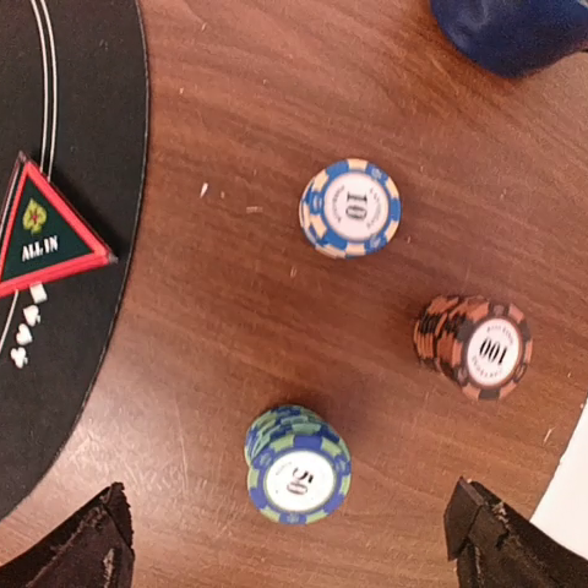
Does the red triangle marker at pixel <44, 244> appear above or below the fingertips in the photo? above
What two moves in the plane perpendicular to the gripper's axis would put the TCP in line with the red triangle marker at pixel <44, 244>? left by 10.8 centimetres, up by 4.1 centimetres
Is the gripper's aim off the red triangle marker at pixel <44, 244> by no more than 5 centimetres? no
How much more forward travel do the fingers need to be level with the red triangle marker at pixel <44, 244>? 9.3 centimetres
